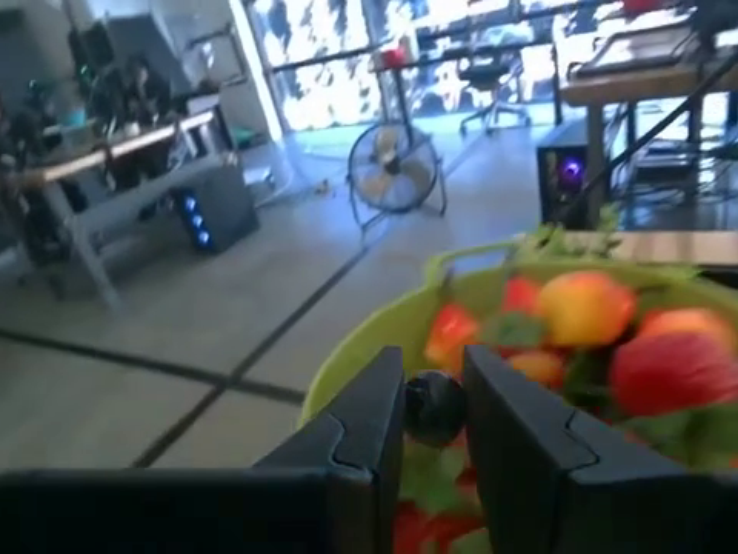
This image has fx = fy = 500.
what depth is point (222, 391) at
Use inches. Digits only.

81.3

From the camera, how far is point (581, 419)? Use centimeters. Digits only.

7.0

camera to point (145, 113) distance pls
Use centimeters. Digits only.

350.0

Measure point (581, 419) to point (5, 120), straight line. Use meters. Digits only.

3.649

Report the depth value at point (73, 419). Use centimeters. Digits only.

214.8

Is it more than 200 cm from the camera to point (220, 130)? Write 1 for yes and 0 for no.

1

